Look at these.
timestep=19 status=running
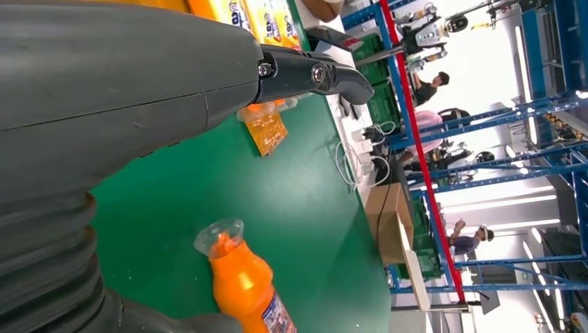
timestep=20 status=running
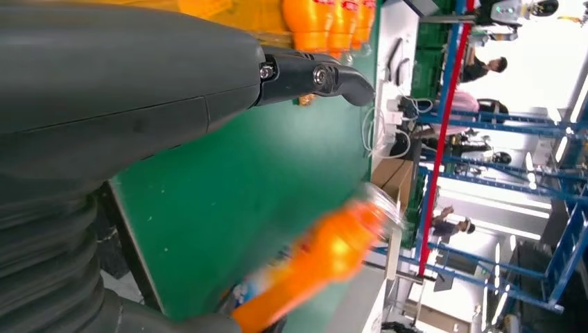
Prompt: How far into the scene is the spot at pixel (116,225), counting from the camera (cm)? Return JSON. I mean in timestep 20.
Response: {"value_cm": 30.8}

